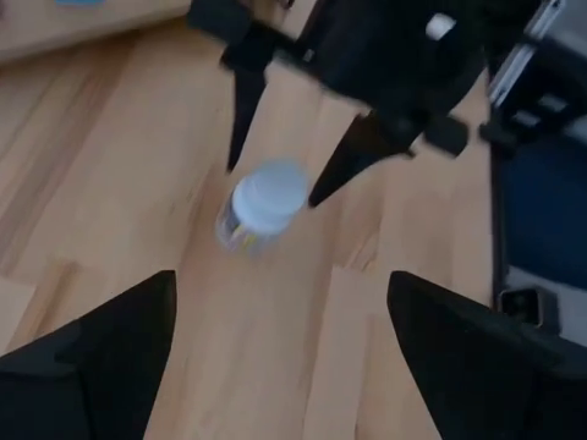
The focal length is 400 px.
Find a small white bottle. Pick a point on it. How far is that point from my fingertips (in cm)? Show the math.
Where the fingertips would meet: at (288, 292), depth ~ 11.0 cm
Small white bottle: at (267, 199), depth ~ 27.3 cm
Forward = object depth - fingertip depth = 27.3 - 11.0 = 16.3 cm
Right of the fingertips ~ 0.0 cm
Down from the fingertips ~ -3.5 cm
Total distance = sqrt(forward**2 + right**2 + down**2) = sqrt(16.3**2 + 0.0**2 + (-3.5)**2) = 16.7 cm
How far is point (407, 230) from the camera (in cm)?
42.6
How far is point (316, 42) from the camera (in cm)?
20.4
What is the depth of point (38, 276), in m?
0.294
